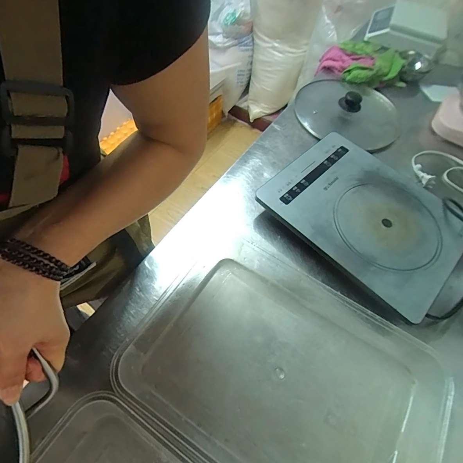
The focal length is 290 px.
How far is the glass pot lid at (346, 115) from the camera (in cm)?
76.4
